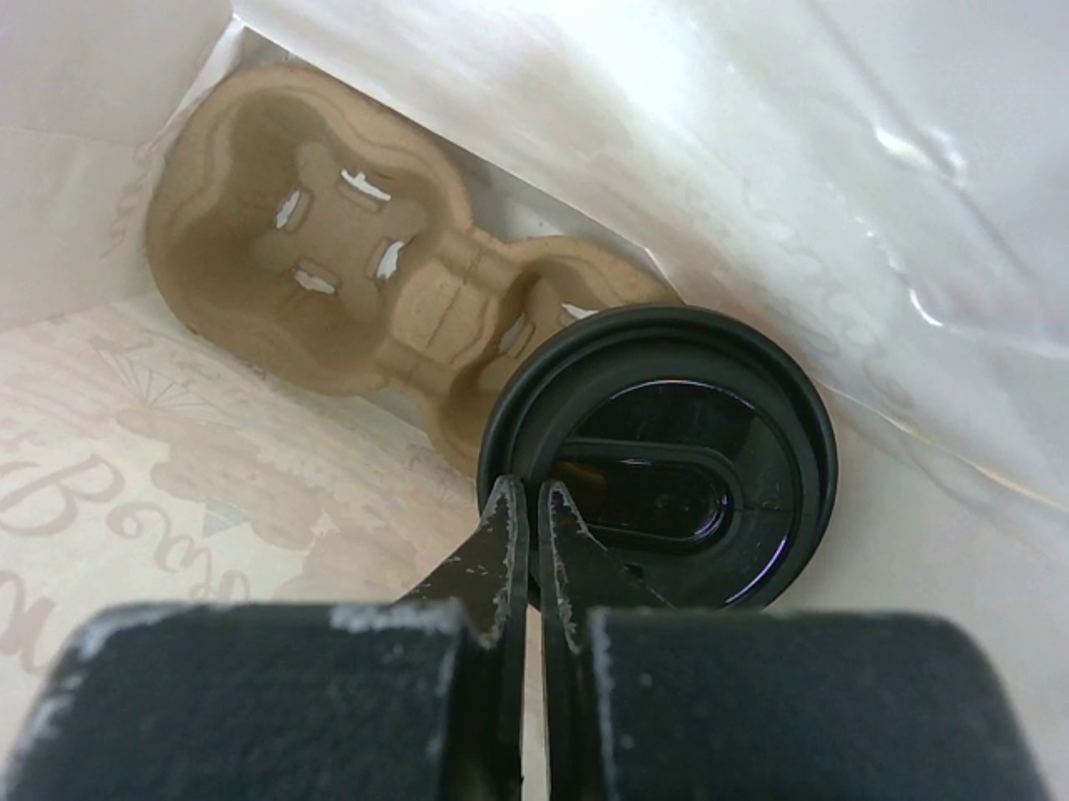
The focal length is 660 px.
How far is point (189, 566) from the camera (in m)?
0.142
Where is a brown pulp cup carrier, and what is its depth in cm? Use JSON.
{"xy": [334, 267], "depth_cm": 26.7}
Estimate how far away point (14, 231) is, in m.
0.166
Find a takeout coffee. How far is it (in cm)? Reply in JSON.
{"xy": [702, 484], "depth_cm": 15.4}
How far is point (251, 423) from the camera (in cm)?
21.1
